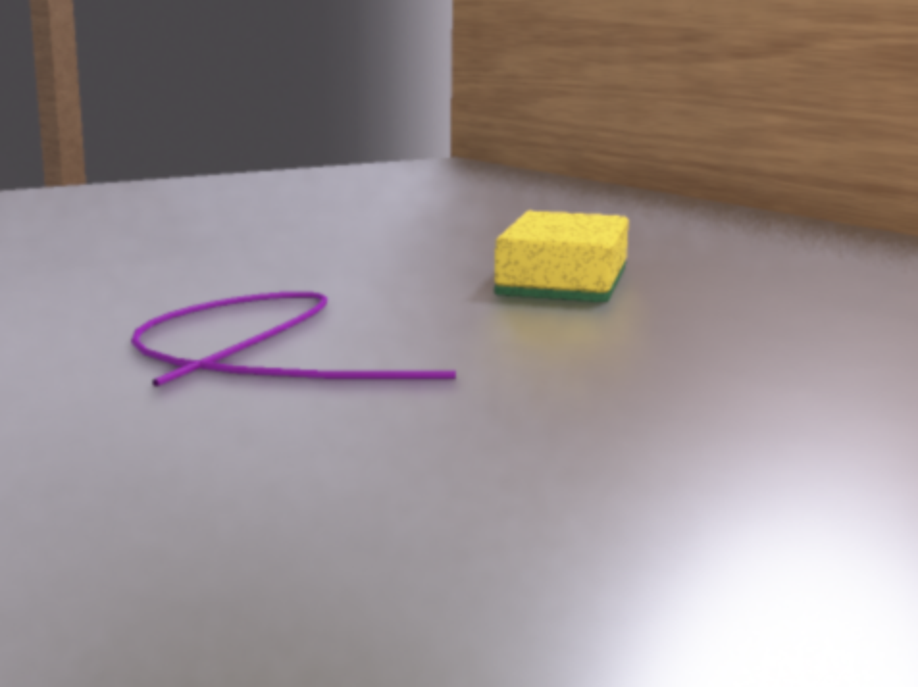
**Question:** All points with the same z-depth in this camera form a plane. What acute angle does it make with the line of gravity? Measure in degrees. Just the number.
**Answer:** 15

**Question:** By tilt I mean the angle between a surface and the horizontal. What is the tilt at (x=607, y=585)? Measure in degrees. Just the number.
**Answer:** 0

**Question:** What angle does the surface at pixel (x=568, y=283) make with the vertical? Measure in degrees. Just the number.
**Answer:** 2

